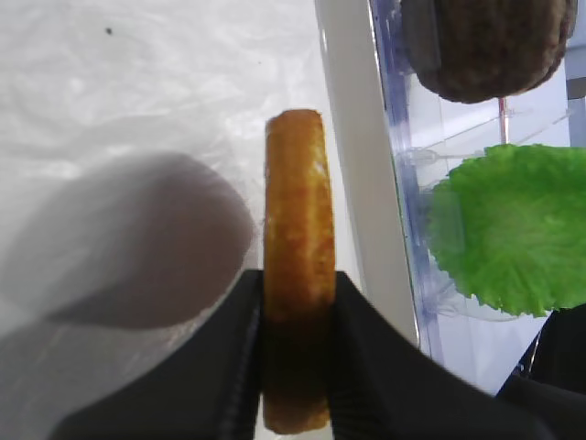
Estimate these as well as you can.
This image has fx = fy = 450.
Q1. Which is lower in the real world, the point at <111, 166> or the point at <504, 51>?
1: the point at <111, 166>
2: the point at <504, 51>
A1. 1

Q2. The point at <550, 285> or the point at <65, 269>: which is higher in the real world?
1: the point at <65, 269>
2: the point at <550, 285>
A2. 2

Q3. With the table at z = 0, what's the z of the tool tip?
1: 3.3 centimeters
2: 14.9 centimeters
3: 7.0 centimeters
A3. 3

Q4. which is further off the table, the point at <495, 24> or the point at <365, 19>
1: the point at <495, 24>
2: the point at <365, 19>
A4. 1

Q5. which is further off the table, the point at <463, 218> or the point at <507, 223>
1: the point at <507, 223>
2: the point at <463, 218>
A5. 1

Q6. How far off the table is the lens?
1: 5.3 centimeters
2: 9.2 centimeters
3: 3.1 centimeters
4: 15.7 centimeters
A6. 4

